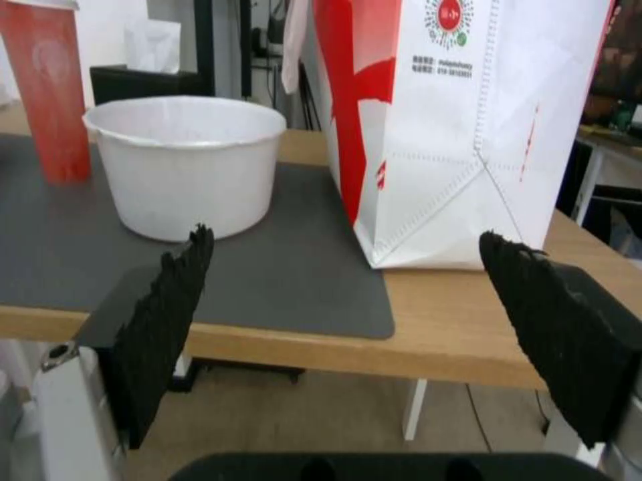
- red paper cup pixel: (47, 93)
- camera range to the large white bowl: 12 inches
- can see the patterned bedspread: No
